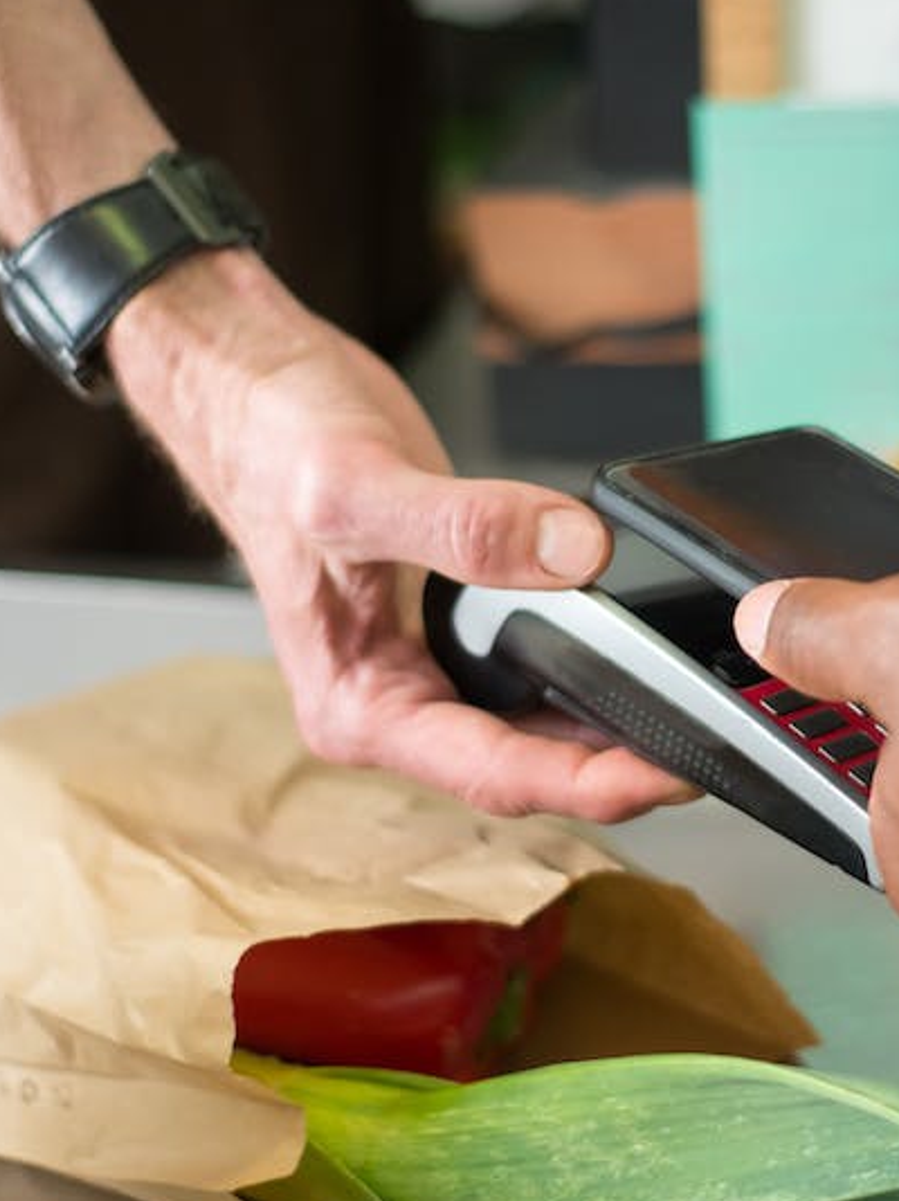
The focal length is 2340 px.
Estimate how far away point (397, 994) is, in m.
0.687
